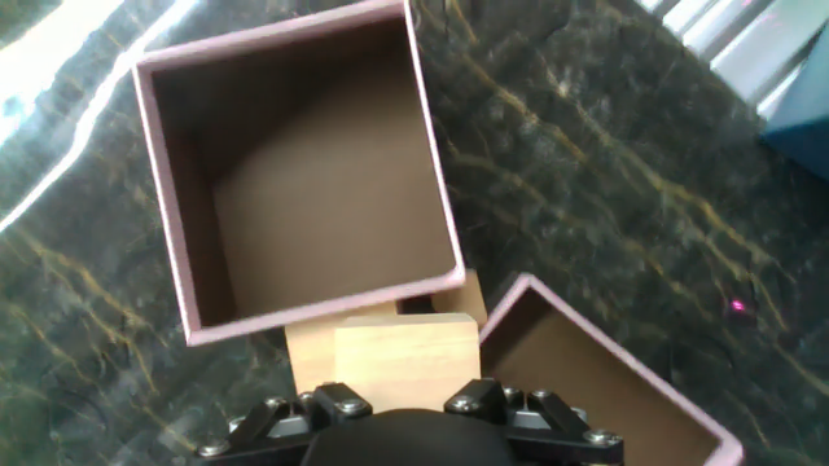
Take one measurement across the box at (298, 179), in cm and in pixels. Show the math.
Actual size ≈ 15.8 cm
Opposite edges: (266, 26), (327, 313)
Size in pixels = sqrt((327 - 266)^2 + (313 - 26)^2) = 293 px
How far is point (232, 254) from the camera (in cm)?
36.5
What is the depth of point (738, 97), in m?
0.356
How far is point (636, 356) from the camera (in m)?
0.358
